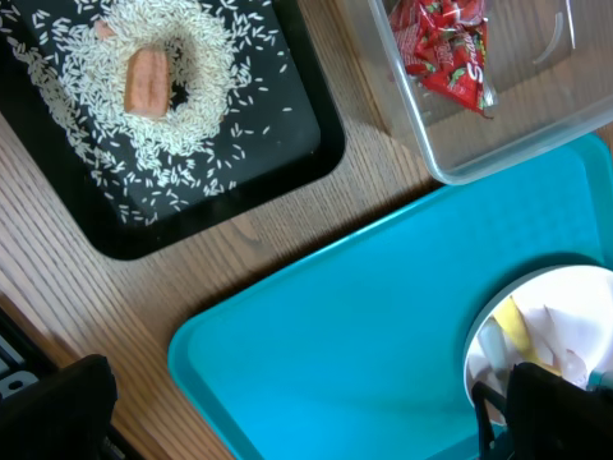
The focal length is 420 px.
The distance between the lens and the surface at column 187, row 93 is 29 cm.
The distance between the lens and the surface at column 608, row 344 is 41 cm.
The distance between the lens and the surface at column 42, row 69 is 27 cm.
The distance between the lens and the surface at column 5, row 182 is 29 cm.
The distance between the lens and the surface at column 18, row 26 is 26 cm.
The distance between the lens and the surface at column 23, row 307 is 33 cm.
